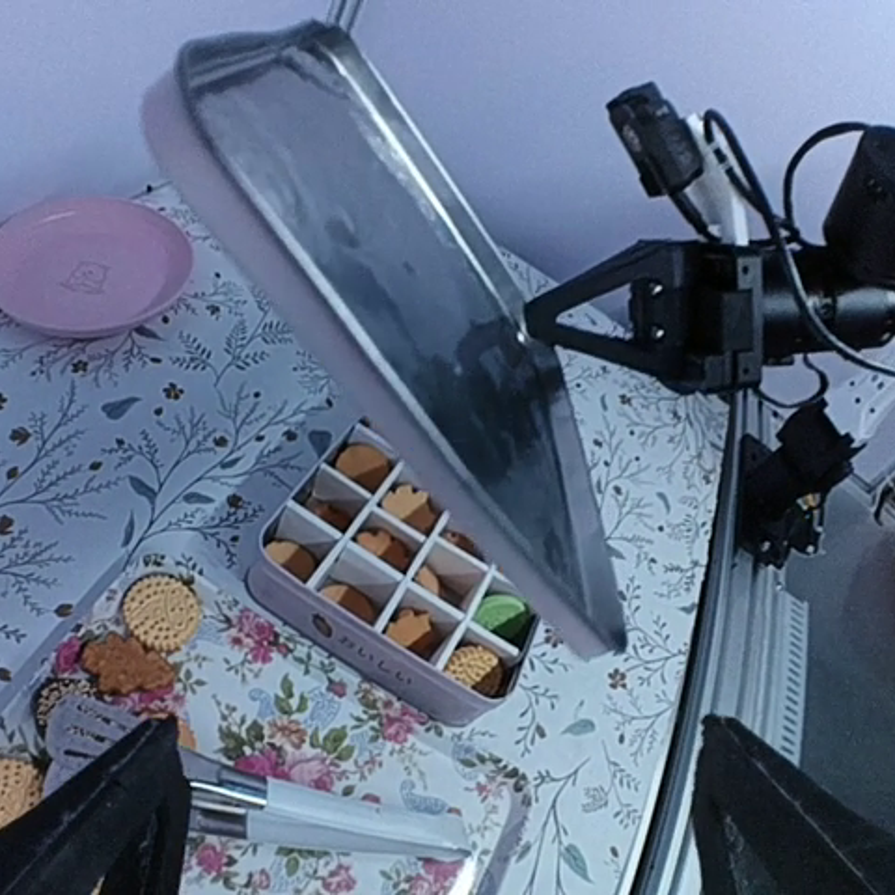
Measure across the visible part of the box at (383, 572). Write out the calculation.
Real span ≈ 18.6 cm
Edge pixels: (292, 496), (515, 683)
Span in pixels = √((515 - 292)² + (683 - 496)²) = 291 px
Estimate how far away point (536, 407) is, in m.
0.259
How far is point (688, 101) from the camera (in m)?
0.641
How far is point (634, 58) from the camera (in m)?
0.639
